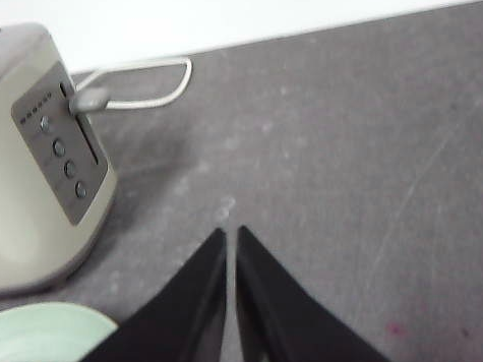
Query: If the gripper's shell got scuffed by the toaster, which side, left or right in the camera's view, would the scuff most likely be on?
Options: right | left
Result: left
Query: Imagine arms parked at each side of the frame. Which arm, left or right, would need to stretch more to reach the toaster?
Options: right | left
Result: right
